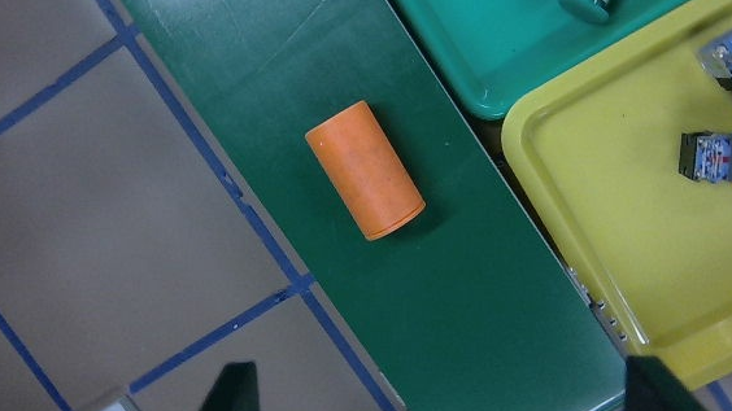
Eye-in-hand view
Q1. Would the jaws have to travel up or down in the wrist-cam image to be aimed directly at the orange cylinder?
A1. Up.

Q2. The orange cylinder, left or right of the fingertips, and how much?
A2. Left by 0.037m.

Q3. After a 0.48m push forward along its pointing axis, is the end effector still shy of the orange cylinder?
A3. Nope.

